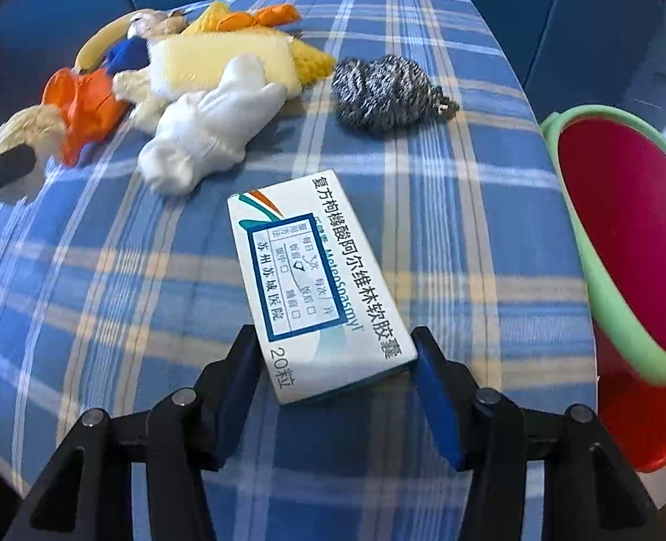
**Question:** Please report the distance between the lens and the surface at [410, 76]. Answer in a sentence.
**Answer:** The surface at [410, 76] is at a depth of 14.5 cm.

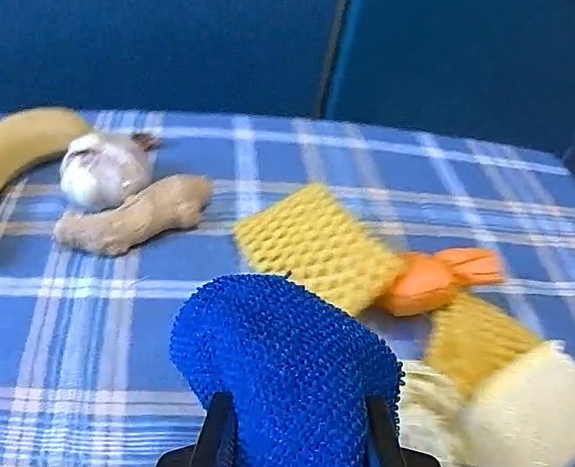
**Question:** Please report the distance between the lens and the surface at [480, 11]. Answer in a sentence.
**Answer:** The surface at [480, 11] is at a depth of 55.2 cm.

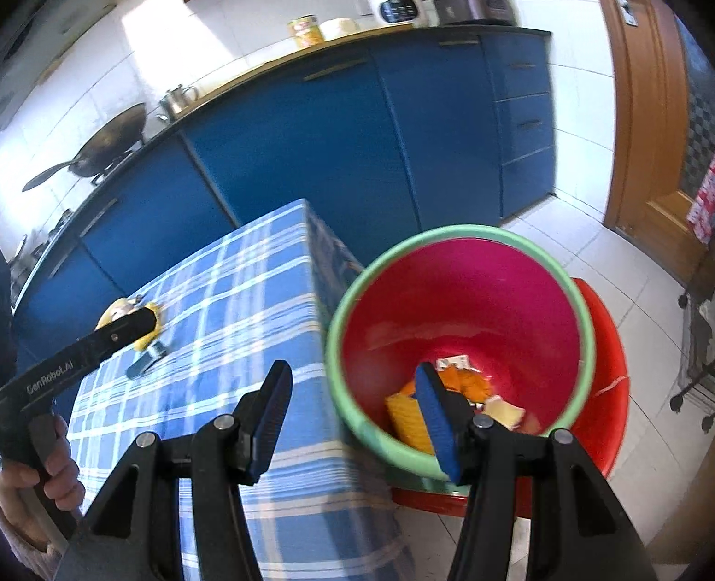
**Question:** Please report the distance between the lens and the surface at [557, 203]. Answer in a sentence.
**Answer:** The surface at [557, 203] is at a depth of 101.3 cm.

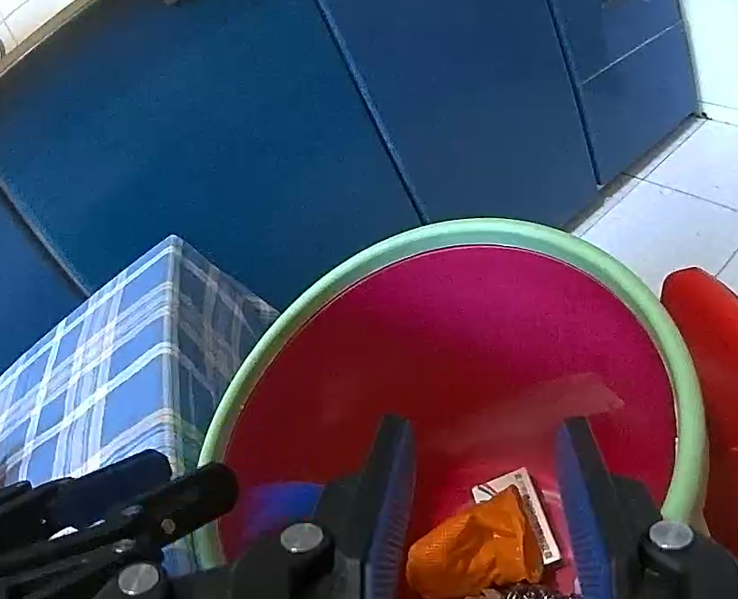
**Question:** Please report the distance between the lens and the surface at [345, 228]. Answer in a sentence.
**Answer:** The surface at [345, 228] is at a depth of 81.8 cm.

